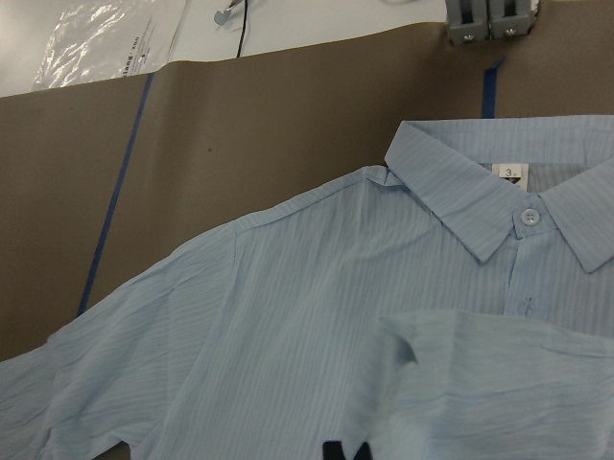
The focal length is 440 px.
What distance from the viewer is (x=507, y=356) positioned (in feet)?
0.953

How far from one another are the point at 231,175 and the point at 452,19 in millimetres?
245

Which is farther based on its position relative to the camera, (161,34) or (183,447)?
(161,34)

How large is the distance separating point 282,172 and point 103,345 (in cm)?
24.5

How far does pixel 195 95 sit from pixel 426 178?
0.295 m

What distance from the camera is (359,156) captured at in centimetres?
39.9

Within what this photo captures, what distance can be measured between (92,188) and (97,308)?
0.151 m

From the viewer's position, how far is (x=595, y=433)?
260 millimetres

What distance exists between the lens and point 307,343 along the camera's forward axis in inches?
14.18

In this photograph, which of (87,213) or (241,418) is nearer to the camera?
(241,418)

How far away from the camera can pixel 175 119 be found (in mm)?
512

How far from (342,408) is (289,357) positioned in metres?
0.059

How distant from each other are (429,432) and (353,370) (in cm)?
7.0

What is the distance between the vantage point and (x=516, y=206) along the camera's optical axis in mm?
330

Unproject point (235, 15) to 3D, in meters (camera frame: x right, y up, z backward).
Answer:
(-0.112, 0.329, -0.684)

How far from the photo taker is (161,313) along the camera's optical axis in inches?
16.89

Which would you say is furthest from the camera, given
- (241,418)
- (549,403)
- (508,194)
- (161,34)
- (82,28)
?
(82,28)

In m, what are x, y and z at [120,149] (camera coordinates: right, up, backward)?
(-0.226, 0.096, -0.534)

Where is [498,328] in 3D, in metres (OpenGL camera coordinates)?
(0.129, -0.068, -0.301)

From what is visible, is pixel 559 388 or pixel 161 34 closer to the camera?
pixel 559 388

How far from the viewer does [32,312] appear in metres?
0.502

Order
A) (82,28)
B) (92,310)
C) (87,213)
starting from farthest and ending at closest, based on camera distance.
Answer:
1. (82,28)
2. (87,213)
3. (92,310)

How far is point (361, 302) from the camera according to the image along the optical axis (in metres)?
0.354
